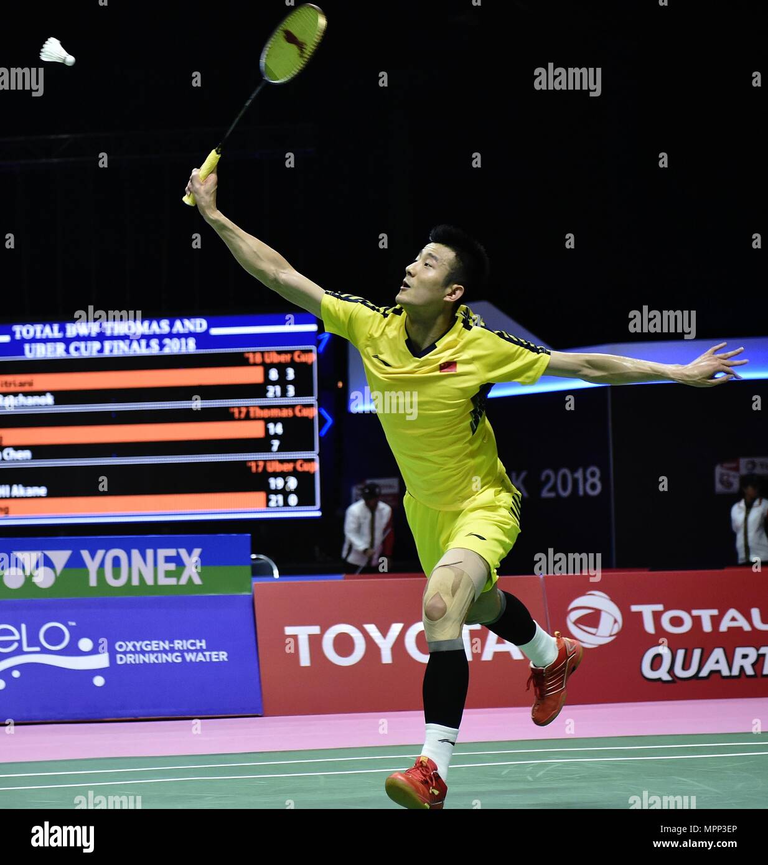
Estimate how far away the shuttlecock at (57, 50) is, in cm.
752.7
